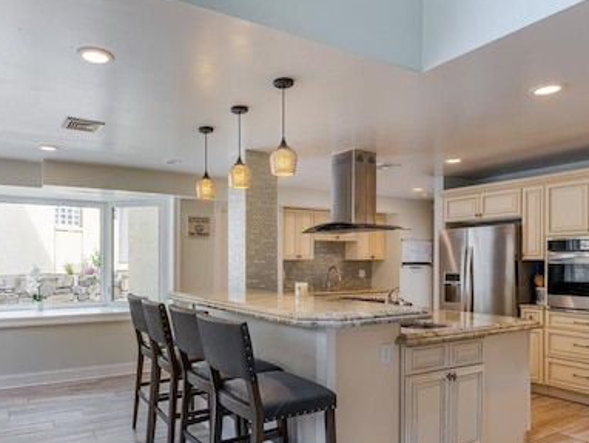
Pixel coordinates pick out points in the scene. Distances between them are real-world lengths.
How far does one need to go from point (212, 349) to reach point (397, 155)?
3115mm

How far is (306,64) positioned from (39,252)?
417 centimetres

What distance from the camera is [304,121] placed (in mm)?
3367

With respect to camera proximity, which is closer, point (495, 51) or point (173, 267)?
point (495, 51)

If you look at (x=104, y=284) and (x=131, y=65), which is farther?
(x=104, y=284)

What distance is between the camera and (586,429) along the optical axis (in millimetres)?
3778

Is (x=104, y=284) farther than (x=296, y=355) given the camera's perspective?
Yes

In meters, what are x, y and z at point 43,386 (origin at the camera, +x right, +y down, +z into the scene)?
(-2.69, 1.77, 4.24)

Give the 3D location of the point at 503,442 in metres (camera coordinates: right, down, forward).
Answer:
(1.42, 1.54, 3.18)

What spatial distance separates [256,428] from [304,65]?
5.99ft

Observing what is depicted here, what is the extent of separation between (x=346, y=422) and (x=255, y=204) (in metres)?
2.20

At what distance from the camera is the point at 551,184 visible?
4.80 metres

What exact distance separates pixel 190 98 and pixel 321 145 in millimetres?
1591

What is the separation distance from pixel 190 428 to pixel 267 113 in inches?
100

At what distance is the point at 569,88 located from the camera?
3062 mm

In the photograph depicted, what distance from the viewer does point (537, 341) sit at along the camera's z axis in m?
4.77

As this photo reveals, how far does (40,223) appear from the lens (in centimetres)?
495

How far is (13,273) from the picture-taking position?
15.3 ft

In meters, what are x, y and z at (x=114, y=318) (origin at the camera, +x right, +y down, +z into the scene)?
(-2.12, 1.14, 4.84)

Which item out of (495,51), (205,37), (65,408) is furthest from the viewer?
(65,408)

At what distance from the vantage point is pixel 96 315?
4756 millimetres

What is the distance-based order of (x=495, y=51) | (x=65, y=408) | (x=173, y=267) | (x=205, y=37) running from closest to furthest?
(x=205, y=37) → (x=495, y=51) → (x=65, y=408) → (x=173, y=267)

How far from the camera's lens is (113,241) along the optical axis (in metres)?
5.42
